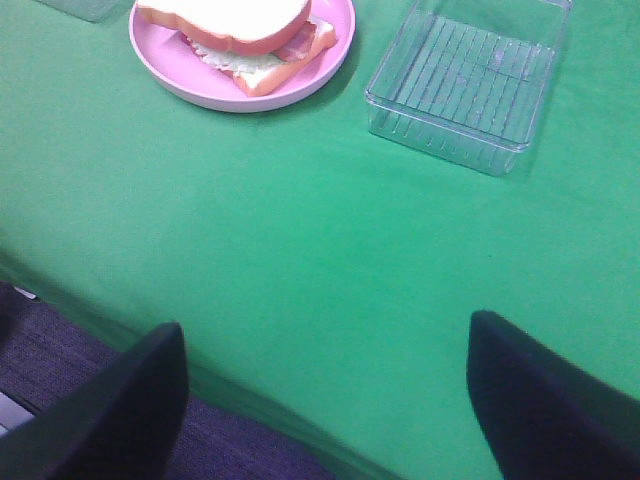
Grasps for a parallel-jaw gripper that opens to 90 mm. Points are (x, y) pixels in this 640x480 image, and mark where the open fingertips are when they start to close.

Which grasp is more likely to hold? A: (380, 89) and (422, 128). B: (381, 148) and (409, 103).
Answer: B

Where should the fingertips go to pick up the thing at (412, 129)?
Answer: [[371, 71], [402, 80]]

